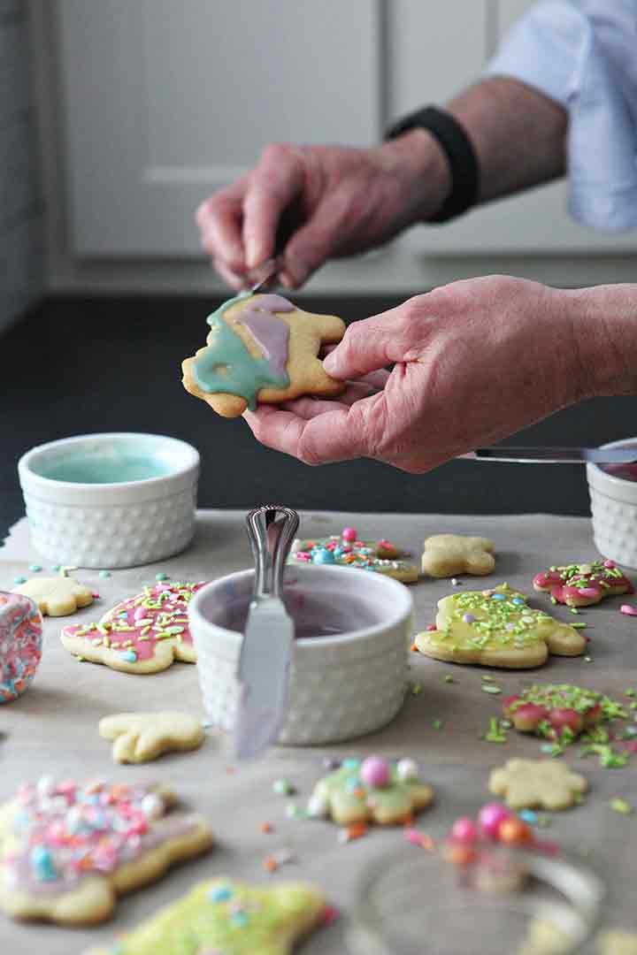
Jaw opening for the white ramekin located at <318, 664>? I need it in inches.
3.5
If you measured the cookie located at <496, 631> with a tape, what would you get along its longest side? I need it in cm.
7.5
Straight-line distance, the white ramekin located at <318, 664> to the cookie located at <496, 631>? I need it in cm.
13.3
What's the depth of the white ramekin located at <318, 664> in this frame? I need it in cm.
83.7
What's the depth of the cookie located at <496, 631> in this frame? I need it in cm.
94.1
